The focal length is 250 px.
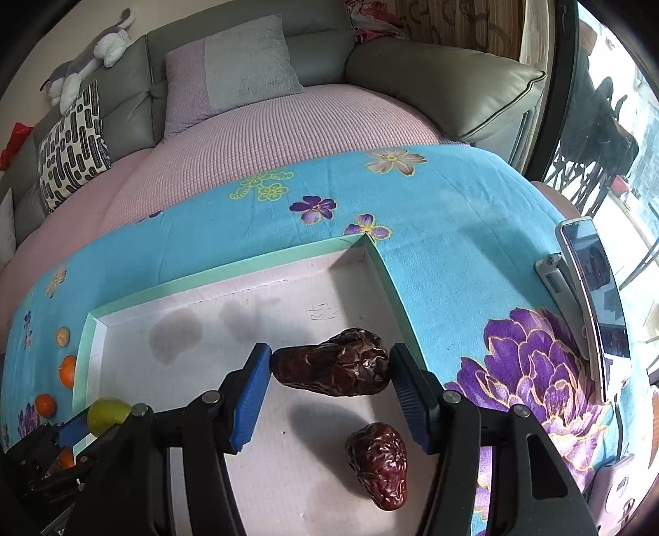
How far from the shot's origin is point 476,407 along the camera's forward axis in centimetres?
6.4

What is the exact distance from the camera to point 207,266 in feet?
0.73

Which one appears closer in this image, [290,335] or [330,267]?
[290,335]

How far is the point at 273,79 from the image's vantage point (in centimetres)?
48.7

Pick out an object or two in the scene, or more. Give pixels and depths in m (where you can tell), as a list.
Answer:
- dark wrinkled date (330, 369): 0.100 m
- stand (567, 297)

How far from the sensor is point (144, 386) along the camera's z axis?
159mm

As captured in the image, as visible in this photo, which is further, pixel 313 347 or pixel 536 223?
pixel 536 223

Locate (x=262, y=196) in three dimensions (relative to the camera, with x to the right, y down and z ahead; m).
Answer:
(-0.077, -0.101, 0.274)

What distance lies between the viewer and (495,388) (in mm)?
133

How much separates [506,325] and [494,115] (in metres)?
0.41

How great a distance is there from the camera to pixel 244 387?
80 mm

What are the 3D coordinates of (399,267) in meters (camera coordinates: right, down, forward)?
(0.058, -0.013, 0.200)

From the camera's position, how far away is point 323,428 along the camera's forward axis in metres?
0.14

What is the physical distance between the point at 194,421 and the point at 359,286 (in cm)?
15.2

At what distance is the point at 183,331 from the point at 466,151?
0.43 m

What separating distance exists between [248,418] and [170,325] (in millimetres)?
159

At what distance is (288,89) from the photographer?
0.51 m
